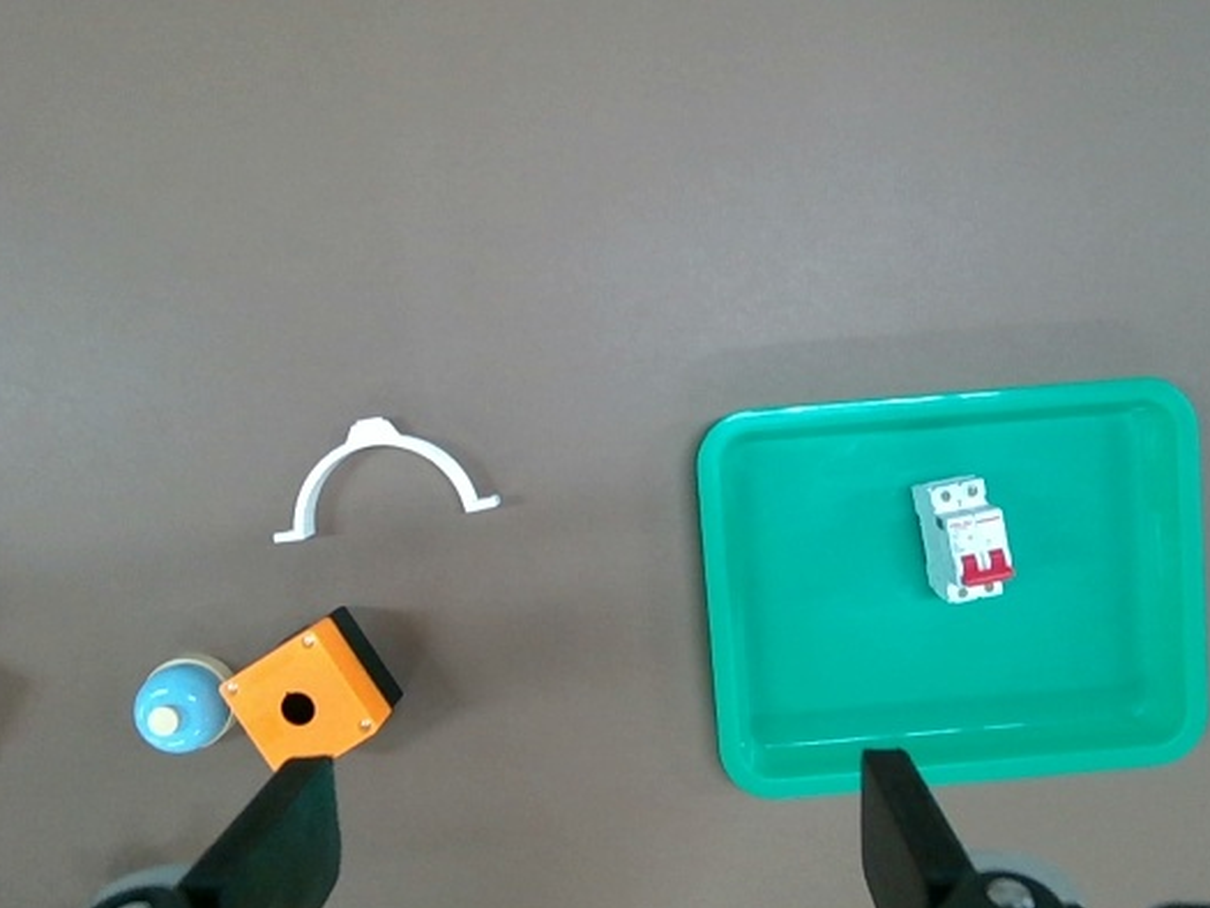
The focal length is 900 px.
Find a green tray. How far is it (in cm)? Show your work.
Location: (1070, 671)
Endpoints: (707, 608), (1201, 567)
Size in pixels = sqrt((1201 - 707)**2 + (608 - 567)**2) = 496 px
Physical size ~ 33.3 cm
Depth = focal length * physical size / size in pixels = 900 * 33.3 / 496 = 60.4 cm
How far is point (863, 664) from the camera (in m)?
0.622
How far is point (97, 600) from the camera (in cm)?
61.4
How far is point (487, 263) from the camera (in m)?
0.600
